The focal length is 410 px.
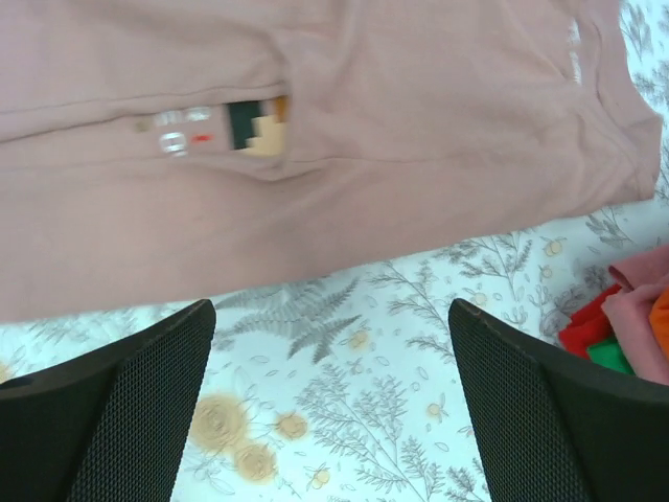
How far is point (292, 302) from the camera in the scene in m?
0.301

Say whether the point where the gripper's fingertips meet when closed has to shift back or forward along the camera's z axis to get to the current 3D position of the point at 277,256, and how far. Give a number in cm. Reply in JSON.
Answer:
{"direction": "forward", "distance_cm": 14.7}

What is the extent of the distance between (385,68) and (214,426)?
0.292 m

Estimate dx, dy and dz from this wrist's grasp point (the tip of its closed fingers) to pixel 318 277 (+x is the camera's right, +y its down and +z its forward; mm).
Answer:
(-11, -3, 152)

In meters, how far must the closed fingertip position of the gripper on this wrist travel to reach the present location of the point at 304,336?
0.160

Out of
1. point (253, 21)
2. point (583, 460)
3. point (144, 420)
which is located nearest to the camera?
point (583, 460)

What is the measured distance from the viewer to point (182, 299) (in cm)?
29.6

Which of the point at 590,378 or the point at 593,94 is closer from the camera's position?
the point at 590,378

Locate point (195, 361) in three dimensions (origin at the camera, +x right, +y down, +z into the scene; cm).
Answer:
(-4.3, 3.3, 12.7)

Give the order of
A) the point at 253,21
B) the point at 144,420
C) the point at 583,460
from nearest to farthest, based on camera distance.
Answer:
the point at 583,460 < the point at 144,420 < the point at 253,21

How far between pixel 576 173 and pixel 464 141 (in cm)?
8.8

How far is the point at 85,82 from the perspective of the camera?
0.955 ft

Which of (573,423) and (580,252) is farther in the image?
(580,252)

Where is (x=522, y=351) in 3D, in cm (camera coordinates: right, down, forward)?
(4.3, 2.2, 9.3)

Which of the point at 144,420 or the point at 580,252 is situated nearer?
the point at 144,420

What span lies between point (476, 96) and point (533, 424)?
27.2 centimetres

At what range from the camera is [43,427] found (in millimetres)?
62

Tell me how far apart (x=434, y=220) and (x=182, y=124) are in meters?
0.195

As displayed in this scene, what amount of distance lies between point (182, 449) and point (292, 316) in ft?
0.605

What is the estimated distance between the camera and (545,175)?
0.305 metres

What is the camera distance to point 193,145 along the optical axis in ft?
0.961

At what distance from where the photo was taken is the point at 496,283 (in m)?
0.306

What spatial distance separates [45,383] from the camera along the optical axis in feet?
0.242

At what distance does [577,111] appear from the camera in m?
0.304

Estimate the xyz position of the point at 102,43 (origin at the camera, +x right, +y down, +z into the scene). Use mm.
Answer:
(-167, -153, 293)

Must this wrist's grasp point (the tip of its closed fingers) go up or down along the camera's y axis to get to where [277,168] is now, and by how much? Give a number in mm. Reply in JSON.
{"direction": "up", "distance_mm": 80}

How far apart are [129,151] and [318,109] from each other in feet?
0.454
